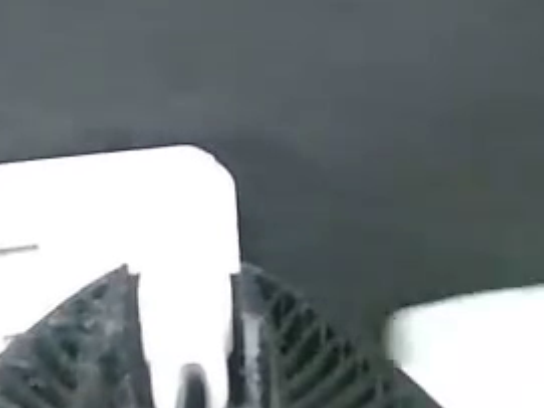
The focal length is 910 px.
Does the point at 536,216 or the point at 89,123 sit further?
the point at 536,216

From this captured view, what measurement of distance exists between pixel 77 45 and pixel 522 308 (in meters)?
0.090

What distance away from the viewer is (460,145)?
153 millimetres

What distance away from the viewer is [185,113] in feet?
0.466

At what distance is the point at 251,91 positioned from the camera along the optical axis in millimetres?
143

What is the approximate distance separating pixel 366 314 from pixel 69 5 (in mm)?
71

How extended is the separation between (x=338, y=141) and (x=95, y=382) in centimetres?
6.1

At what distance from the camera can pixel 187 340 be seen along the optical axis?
0.406ft

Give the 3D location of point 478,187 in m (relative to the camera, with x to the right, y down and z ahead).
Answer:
(0.035, -0.003, 0.155)

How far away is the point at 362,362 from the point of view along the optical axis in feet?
0.364

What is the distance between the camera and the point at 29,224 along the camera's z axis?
0.448 feet

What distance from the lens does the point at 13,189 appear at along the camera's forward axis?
13.8 cm

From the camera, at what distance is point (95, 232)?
0.137m

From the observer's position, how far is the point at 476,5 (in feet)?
0.484

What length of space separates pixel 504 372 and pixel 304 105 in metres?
0.063

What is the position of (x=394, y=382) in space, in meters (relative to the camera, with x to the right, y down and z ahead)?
(0.014, 0.021, 0.106)

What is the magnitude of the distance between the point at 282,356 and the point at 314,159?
43 millimetres

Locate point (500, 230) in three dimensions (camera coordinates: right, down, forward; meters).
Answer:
(0.040, 0.005, 0.160)

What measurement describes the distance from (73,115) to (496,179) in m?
0.071
